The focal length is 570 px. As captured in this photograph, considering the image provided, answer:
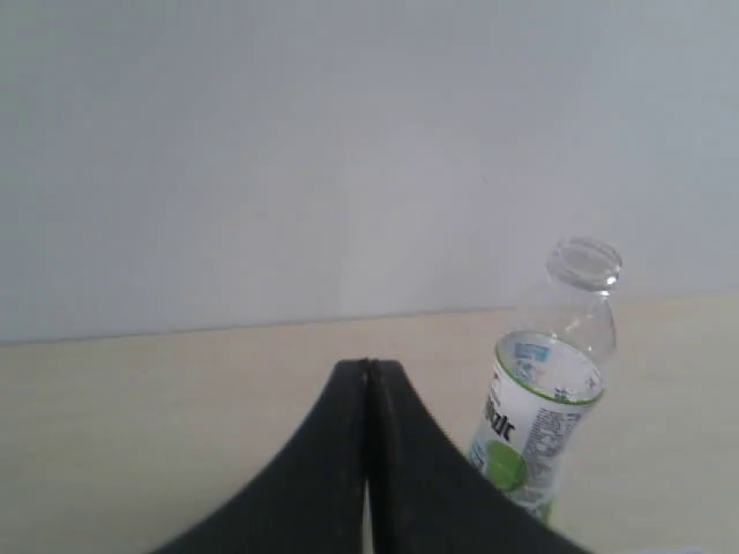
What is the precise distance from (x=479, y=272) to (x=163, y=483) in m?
0.398

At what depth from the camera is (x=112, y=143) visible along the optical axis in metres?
0.457

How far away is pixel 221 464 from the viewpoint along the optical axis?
44.5 centimetres

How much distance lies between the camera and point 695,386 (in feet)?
2.107

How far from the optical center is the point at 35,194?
46.0cm

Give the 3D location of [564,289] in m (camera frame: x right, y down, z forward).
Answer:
(0.120, 0.023, 0.348)

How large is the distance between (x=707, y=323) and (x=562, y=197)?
0.320m

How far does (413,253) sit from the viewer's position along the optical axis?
0.617m

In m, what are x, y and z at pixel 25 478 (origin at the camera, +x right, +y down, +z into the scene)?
(-0.242, 0.161, 0.407)

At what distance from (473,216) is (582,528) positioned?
30.9cm

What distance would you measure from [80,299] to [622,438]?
1.713 ft

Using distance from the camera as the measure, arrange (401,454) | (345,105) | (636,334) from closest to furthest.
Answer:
(401,454) < (345,105) < (636,334)

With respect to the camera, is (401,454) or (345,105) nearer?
(401,454)

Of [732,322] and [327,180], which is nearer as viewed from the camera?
[327,180]

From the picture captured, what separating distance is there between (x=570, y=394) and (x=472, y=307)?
337mm

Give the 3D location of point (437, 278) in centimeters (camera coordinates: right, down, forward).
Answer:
(7.9, 3.1, 64.7)

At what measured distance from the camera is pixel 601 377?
36.5 centimetres

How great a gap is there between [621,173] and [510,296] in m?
0.189

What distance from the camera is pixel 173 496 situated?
16.26 inches

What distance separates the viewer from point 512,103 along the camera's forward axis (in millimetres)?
552

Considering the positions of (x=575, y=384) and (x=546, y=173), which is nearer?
(x=575, y=384)

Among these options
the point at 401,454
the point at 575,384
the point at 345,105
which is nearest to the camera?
the point at 401,454

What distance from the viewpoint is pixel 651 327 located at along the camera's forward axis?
2.443ft
